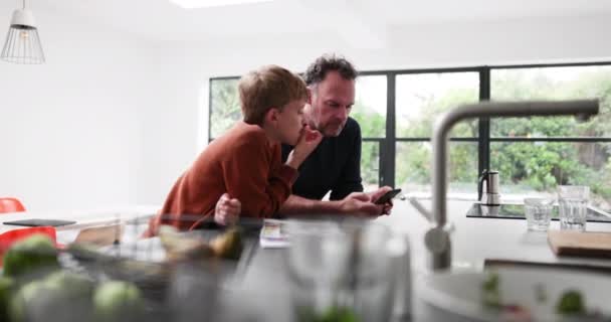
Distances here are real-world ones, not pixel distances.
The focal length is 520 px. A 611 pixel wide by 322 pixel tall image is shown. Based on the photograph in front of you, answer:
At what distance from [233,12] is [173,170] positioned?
2154 millimetres

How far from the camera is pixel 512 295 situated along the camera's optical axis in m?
0.66

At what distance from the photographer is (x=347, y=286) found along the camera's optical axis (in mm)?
512

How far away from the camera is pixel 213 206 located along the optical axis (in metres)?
1.53

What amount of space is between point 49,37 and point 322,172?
3.55 m

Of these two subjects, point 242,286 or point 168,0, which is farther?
point 168,0

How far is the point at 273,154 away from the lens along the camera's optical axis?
1755 mm

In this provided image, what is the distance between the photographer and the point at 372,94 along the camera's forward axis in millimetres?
5461

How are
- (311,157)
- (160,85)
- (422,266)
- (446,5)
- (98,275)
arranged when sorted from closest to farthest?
(98,275) < (422,266) < (311,157) < (446,5) < (160,85)

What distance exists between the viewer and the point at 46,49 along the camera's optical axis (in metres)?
4.76

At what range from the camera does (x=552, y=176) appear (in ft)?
16.1

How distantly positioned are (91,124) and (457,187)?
3.75 meters

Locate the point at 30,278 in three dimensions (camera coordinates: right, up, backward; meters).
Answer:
(-0.30, -0.13, -0.57)

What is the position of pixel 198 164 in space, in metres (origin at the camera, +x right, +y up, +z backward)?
(-0.33, -0.01, -1.58)

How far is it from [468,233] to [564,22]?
389 centimetres

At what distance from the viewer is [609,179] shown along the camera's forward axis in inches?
189

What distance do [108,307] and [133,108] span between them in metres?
5.71

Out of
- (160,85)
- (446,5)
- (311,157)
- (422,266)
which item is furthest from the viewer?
(160,85)

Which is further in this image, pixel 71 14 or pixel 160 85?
pixel 160 85

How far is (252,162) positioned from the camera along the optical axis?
1.53 m

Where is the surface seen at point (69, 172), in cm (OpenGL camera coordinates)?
(-228, -11, -504)

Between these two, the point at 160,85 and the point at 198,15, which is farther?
the point at 160,85

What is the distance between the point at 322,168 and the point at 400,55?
9.79ft
